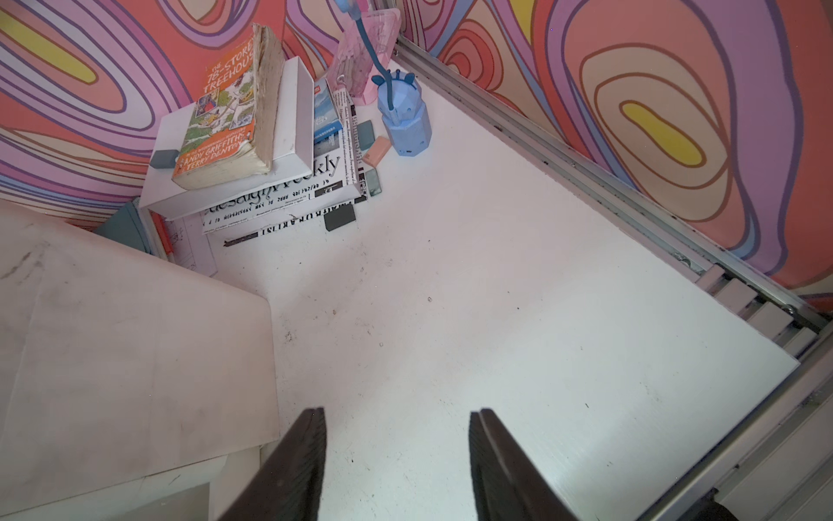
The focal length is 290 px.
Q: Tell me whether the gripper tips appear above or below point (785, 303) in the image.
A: The gripper tips appear below point (785, 303) in the image.
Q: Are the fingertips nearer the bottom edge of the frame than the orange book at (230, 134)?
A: Yes.
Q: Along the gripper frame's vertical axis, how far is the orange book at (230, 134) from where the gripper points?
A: A correction of 57 mm up.
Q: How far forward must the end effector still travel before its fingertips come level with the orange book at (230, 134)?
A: Around 318 mm forward.
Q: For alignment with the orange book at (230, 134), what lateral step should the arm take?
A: For the orange book at (230, 134): 214 mm left.
